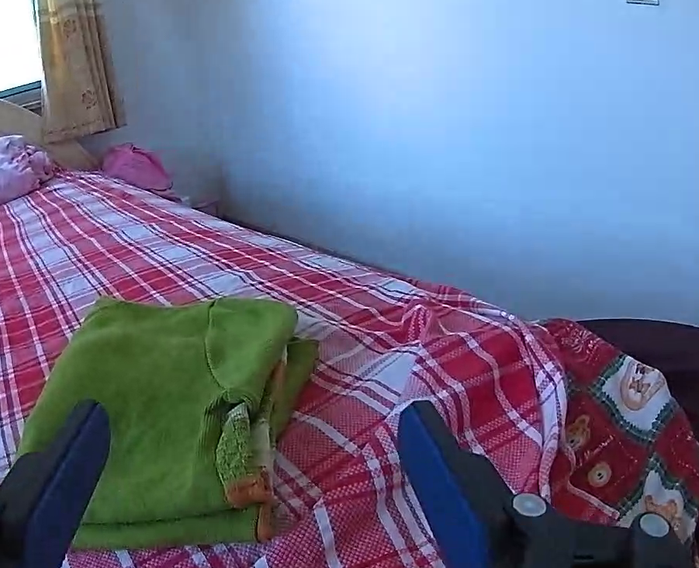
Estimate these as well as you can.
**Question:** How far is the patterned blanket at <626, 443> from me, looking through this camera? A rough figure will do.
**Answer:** 33 cm from the camera.

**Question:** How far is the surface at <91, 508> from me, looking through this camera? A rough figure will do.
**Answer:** 25 cm from the camera.

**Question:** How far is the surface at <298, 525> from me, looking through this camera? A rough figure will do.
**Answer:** 26 cm from the camera.

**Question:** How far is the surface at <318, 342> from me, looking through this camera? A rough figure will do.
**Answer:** 47 cm from the camera.

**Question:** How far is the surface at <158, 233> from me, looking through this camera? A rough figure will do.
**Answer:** 83 cm from the camera.

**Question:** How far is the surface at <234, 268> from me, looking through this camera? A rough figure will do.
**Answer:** 67 cm from the camera.

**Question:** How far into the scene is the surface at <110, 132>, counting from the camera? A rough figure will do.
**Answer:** I'd estimate 190 cm.

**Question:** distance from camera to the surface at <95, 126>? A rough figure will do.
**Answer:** 174 cm.

